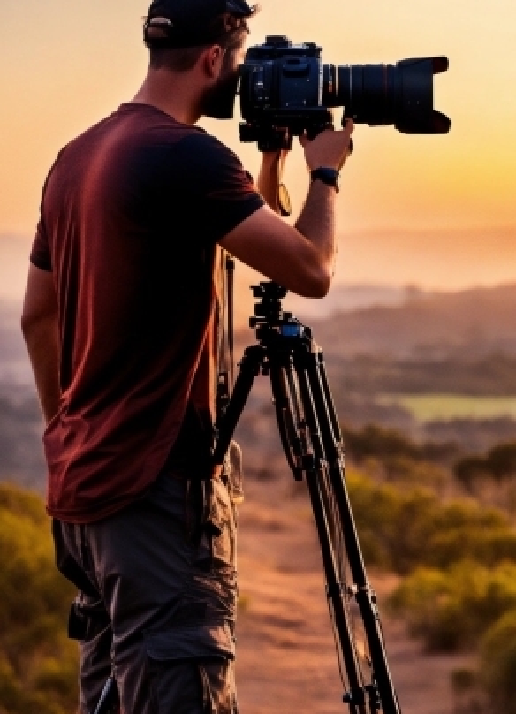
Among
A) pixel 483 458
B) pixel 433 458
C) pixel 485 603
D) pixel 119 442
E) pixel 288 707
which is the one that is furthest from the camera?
pixel 433 458

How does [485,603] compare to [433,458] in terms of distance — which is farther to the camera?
[433,458]

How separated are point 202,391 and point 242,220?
46 cm

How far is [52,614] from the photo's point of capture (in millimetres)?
10554

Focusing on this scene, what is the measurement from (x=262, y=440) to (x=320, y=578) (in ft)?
103

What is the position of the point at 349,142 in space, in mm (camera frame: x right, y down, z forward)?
(208, -487, 3794)

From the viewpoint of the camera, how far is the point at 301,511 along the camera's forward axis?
26.9 m

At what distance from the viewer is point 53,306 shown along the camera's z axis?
3.95m

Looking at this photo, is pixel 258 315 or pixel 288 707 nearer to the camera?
pixel 258 315

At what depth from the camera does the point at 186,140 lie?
134 inches

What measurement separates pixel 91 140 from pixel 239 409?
67 centimetres

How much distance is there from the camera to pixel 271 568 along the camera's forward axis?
18.9m

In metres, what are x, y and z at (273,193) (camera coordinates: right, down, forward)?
(0.04, -0.39, 3.97)

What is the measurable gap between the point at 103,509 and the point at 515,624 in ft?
26.6

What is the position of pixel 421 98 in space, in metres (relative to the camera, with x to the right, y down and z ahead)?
(0.38, -0.60, 3.88)

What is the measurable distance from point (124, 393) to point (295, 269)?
46 cm

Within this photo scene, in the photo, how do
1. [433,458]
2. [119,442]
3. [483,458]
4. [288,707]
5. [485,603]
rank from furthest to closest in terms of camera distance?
[433,458] > [483,458] > [485,603] > [288,707] > [119,442]

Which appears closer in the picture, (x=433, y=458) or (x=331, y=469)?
(x=331, y=469)

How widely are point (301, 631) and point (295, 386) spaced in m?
10.7

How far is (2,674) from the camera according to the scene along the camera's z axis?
8824 mm

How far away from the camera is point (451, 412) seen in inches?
2772

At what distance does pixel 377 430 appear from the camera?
38.7m

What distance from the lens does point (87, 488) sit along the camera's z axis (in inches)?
139
